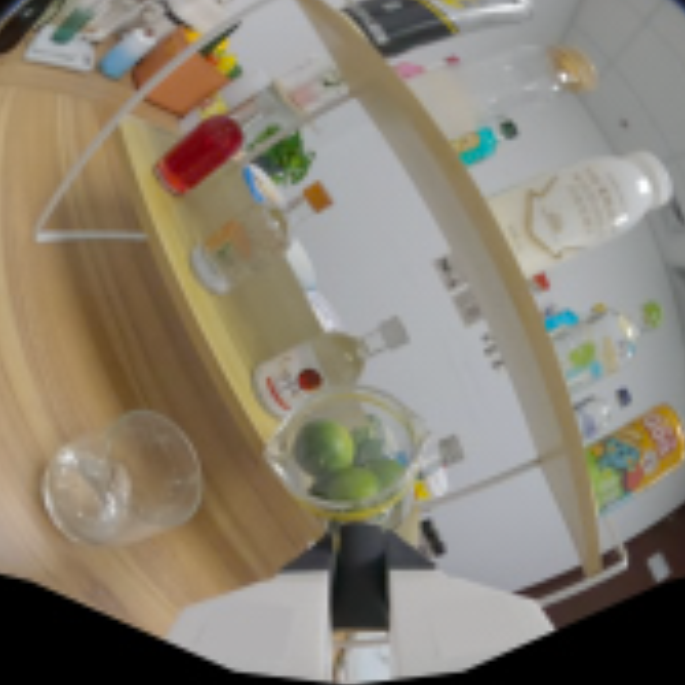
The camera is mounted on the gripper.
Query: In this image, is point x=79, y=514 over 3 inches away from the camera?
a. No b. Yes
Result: b. Yes
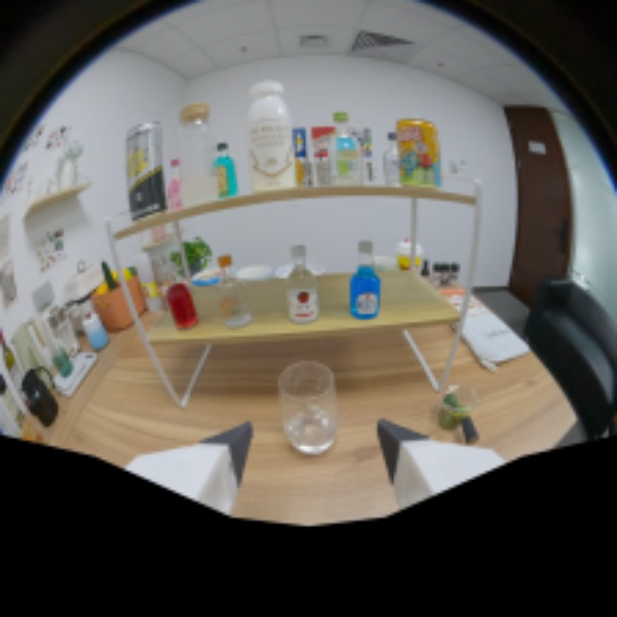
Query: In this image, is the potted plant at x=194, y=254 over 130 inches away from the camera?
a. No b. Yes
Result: a. No
